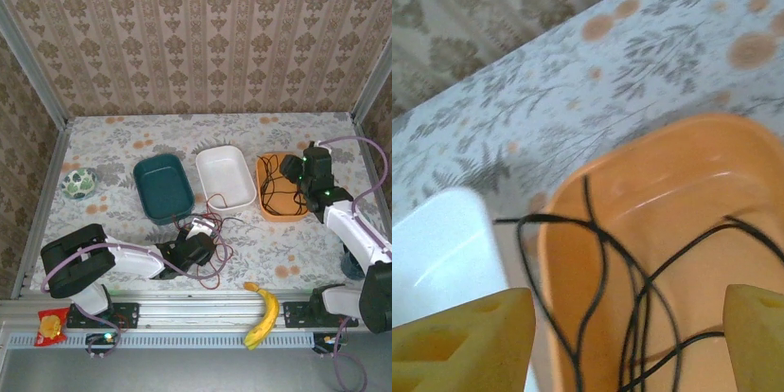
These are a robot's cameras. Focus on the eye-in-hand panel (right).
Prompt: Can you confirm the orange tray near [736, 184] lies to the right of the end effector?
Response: Yes.

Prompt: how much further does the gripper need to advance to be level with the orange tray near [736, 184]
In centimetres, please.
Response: Approximately 16.8 centimetres.

